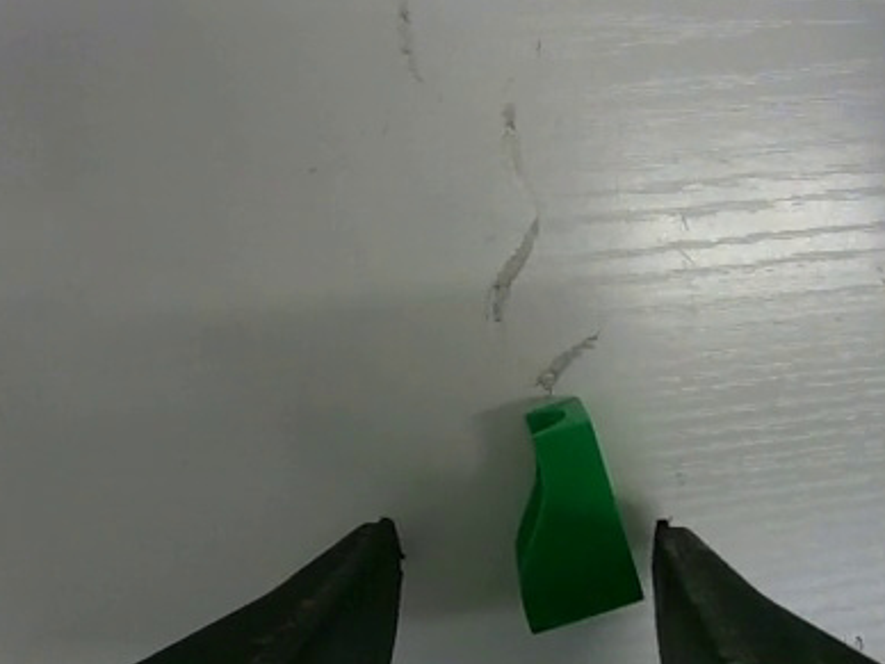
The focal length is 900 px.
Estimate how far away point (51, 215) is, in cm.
13.3
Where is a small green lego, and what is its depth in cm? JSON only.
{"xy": [573, 525], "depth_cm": 13.9}
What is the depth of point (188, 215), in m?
0.14
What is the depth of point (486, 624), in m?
0.16
